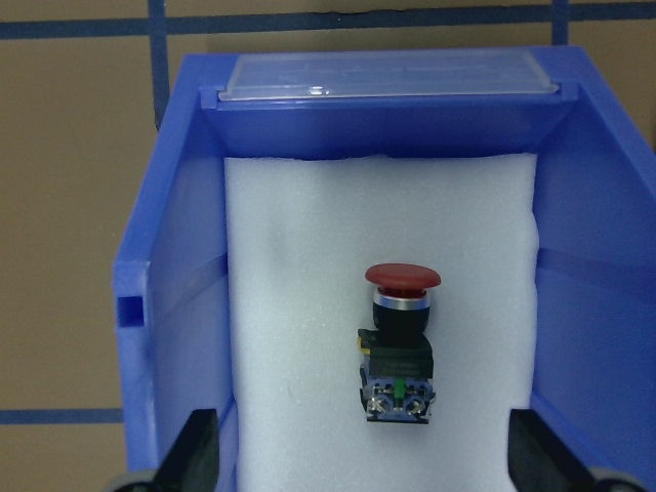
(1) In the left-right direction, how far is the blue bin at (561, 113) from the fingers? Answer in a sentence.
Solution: The lateral offset of the blue bin at (561, 113) from the gripper fingertips is 9.8 cm right.
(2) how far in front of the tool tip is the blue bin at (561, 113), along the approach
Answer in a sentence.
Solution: Looking down the gripper's axis, the fingertips are behind the blue bin at (561, 113) by 8.2 cm.
